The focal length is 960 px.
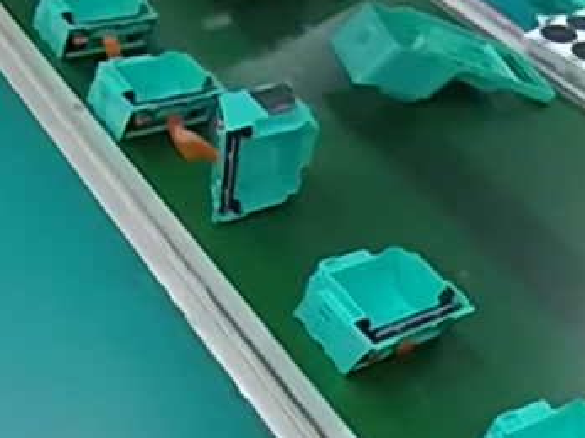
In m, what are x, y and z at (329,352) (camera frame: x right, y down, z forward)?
(0.021, 0.075, 0.539)

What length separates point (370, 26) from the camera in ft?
2.573

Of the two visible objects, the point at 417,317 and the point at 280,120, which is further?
the point at 280,120

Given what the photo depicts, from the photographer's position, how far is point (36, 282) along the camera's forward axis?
923mm

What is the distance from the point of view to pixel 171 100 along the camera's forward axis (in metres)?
0.691

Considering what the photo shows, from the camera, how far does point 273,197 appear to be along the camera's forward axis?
0.642 meters

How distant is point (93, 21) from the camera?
75.3 cm

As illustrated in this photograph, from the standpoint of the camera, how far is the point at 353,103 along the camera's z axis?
77.6 cm

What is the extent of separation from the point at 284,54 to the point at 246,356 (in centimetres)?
39.5

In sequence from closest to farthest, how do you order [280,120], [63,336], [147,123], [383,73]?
[280,120] → [147,123] → [383,73] → [63,336]

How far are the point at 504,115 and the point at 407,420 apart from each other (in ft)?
1.196

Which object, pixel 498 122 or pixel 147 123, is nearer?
pixel 147 123

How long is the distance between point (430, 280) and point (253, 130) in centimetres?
14.7

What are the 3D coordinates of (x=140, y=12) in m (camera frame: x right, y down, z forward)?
(-0.119, -0.163, 0.770)

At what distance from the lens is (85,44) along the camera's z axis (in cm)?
76.7

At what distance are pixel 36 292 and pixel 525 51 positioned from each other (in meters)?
0.510

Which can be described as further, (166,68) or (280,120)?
(166,68)

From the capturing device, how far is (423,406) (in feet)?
1.744

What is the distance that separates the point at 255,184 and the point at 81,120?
0.496 feet

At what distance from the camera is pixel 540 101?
0.814 metres

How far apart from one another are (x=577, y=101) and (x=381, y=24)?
18.9cm

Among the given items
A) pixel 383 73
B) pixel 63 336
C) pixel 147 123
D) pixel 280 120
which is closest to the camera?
pixel 280 120

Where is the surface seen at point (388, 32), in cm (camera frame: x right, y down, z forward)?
(7.8, -15.1, 77.5)
